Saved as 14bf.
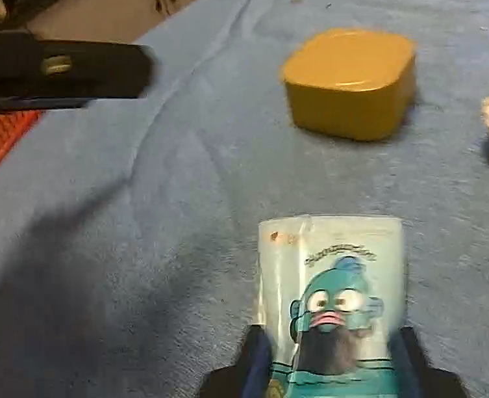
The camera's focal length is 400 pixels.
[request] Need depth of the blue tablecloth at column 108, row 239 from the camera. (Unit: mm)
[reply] 196 millimeters
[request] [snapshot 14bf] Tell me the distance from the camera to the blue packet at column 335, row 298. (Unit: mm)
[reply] 116 millimeters
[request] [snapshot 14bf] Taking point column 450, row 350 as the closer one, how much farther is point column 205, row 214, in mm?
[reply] 75 millimeters
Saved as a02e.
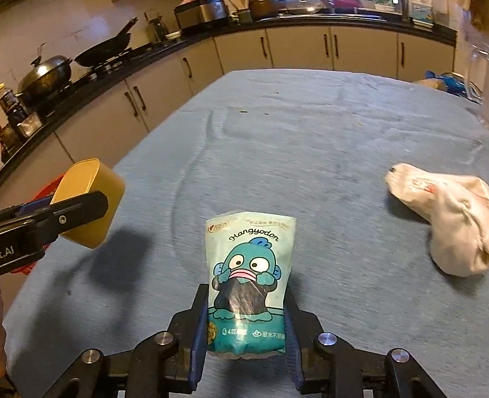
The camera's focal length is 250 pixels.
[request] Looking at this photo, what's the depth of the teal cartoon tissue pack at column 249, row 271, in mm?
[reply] 105 millimeters
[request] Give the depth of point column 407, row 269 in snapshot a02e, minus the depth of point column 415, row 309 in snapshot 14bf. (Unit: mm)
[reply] 21 millimeters
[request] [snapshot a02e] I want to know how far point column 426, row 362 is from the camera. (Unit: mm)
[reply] 95 millimeters
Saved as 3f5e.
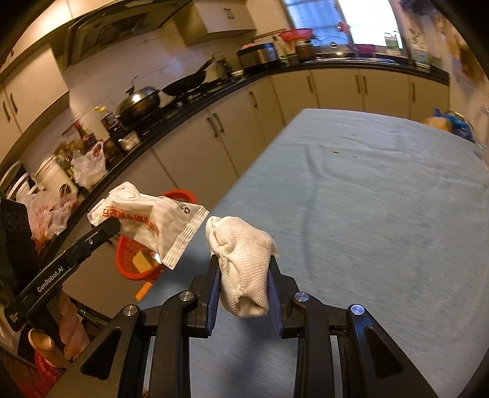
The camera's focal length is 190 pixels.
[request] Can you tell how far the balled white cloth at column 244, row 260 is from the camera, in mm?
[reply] 99 millimeters
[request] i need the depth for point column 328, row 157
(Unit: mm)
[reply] 298 millimeters
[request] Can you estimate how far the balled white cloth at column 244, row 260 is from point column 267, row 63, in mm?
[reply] 1617 millimeters
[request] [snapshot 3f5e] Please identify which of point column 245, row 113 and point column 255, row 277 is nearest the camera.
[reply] point column 255, row 277
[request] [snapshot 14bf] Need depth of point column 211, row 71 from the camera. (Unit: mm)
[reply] 283 millimeters
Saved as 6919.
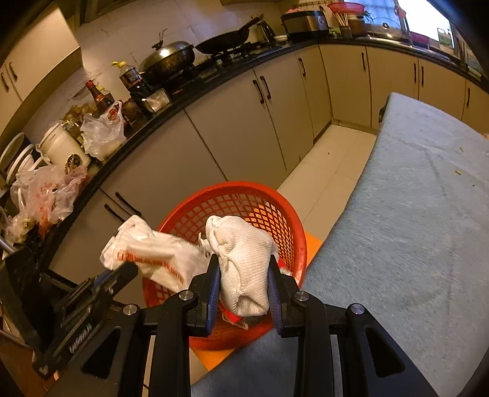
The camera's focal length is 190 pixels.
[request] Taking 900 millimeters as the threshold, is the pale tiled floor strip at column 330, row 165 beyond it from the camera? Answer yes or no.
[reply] yes
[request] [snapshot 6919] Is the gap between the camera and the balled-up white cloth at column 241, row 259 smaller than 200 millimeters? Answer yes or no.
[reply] yes
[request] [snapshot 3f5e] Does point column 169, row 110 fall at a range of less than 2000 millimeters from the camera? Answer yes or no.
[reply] yes
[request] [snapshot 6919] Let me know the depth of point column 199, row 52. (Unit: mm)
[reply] 853 millimeters
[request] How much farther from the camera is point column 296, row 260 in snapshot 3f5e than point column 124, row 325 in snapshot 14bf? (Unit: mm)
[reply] 38 millimeters
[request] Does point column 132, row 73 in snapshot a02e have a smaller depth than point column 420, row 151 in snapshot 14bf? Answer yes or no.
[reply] no
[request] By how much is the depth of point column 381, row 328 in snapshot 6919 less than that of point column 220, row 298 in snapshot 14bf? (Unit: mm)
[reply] 107 millimeters
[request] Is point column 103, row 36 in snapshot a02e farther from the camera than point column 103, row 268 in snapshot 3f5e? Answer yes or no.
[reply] yes
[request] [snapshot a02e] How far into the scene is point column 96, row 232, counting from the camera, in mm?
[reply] 153 millimeters
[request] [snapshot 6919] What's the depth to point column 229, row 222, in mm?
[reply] 121 millimeters
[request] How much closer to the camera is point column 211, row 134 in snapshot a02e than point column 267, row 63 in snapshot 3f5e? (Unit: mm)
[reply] 817 millimeters
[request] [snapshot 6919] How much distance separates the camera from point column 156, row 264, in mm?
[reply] 166 millimeters
